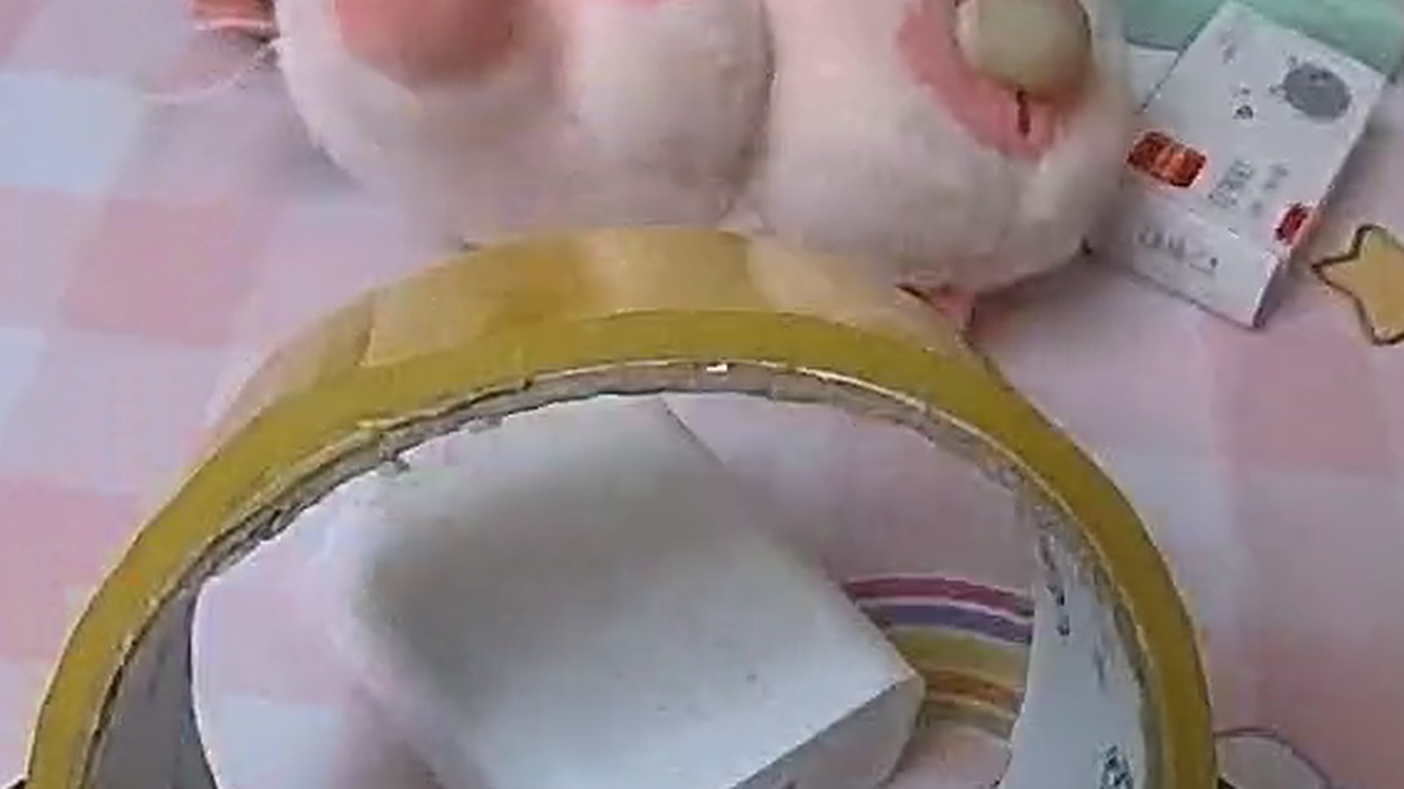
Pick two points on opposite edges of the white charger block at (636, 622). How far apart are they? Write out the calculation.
True size: about 4.5 cm
Edges: (438, 780), (770, 516)
Apparent size = sqrt((770 - 438)^2 + (780 - 516)^2) = 424 px
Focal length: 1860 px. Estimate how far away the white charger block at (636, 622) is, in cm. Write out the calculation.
Depth = focal length * true size / apparent size = 1860 * 4.5 / 424 = 19.7 cm
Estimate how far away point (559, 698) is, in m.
0.185
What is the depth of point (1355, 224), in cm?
28.2
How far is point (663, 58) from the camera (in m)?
0.214
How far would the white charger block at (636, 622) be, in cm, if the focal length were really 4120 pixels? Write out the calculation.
Depth = focal length * true size / apparent size = 4120 * 4.5 / 424 = 43.7 cm
